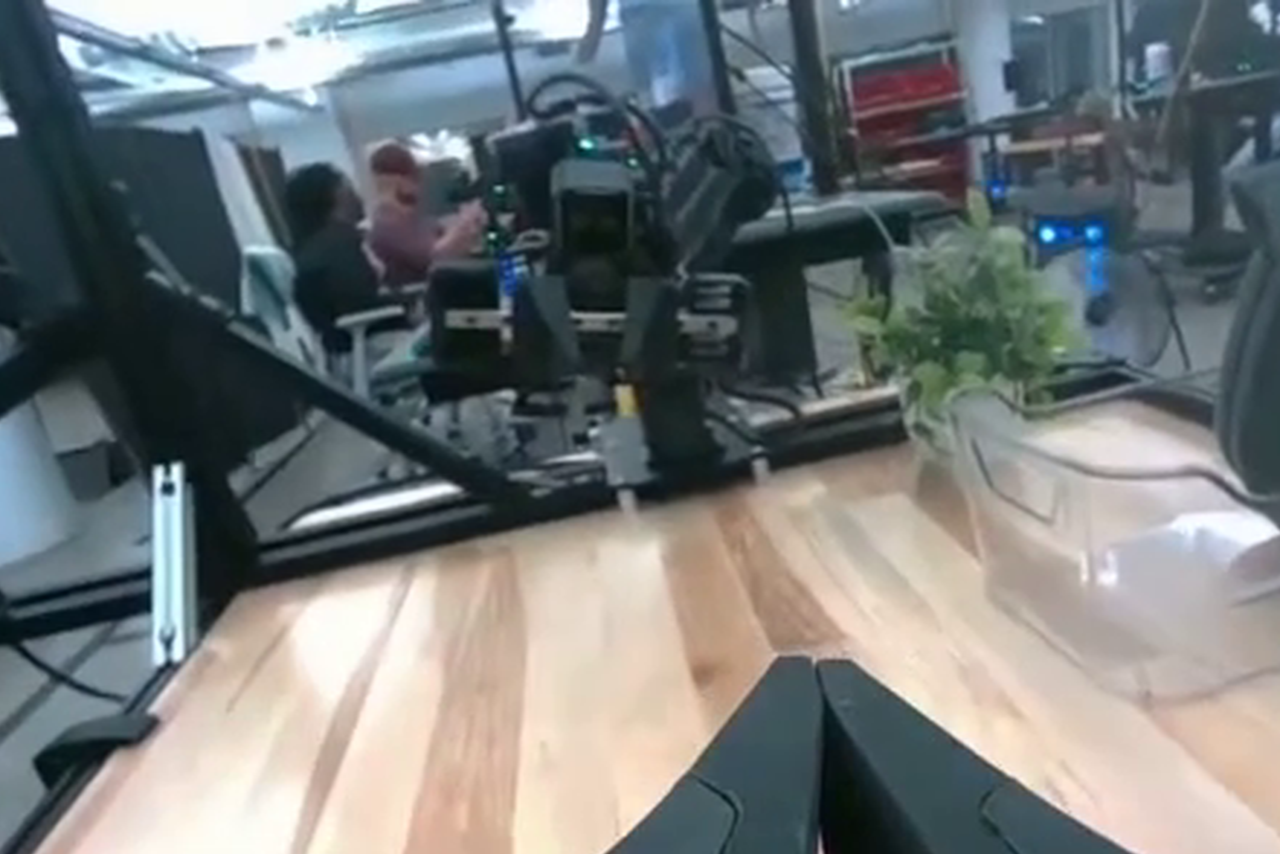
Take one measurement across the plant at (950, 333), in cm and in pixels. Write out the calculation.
Physical size ≈ 12.0 cm
Opposite edges: (889, 375), (1038, 273)
Size in pixels = √((1038 - 889)² + (375 - 273)²) = 181 px
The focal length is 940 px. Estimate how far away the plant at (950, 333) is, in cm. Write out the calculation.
Depth = focal length × physical size / size in pixels = 940 × 12.0 / 181 = 62.3 cm
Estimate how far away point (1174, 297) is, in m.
3.891
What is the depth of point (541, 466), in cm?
77.9
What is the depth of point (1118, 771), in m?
0.357
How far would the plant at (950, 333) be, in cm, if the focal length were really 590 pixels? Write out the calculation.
Depth = focal length × physical size / size in pixels = 590 × 12.0 / 181 = 39.1 cm
